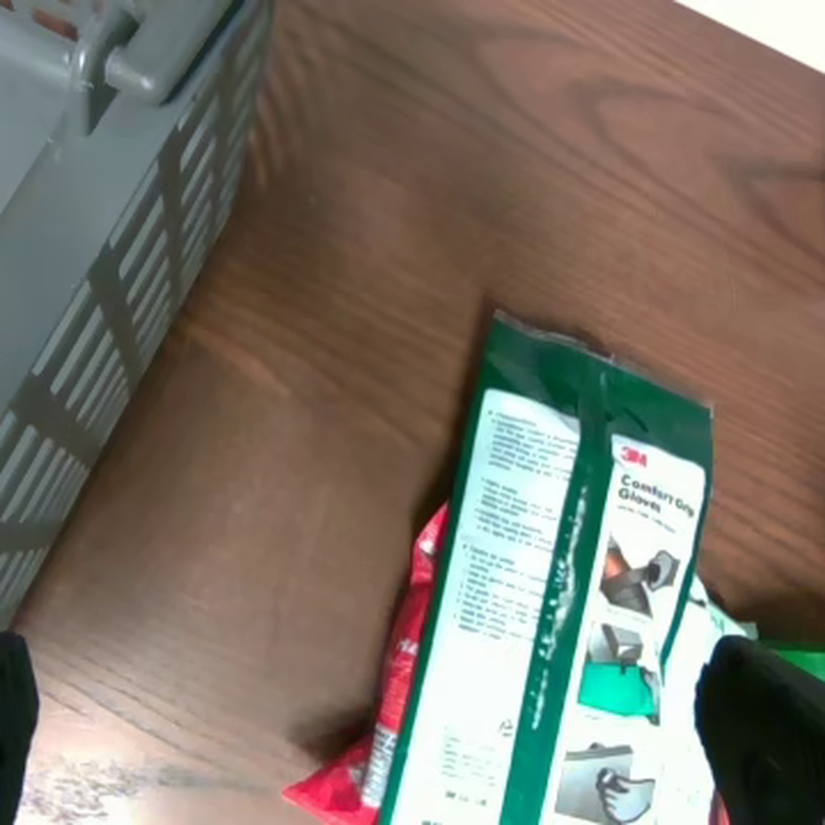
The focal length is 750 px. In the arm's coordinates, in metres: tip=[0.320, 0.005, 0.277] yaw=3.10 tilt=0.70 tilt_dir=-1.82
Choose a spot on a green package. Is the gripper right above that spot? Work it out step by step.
Green package: pixel (525, 745)
Going straight down, the gripper lands at: (254, 609)
Gap right in the picture ≈ 0.121 m
Gap up in the picture ≈ -0.058 m
Picture right, in the arm's axes = (cos(yaw), sin(yaw)) = (cos(3.10), sin(3.10)) = (-0.999, 0.042)
Picture up, in the arm's axes = (-sin(yaw), cos(yaw)) = (-0.042, -0.999)
Move = gap right * picture right + gap up * picture up = 0.121 * (-0.999, 0.042) + (-0.058) * (-0.042, -0.999) = (-0.118, 0.063) m
New position = tip + move = (0.320, 0.005) + (-0.118, 0.063) = (0.202, 0.068) m
Distance to move = sqrt((-0.118)^2 + 0.063^2) = 0.134 m
Lined up (within 0.02 m)? 0.134 >= 0.02, so no
